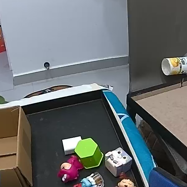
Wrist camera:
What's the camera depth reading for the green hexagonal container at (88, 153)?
48.9 cm

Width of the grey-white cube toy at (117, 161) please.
5.5 cm

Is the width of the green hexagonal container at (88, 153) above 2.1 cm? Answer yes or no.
Yes

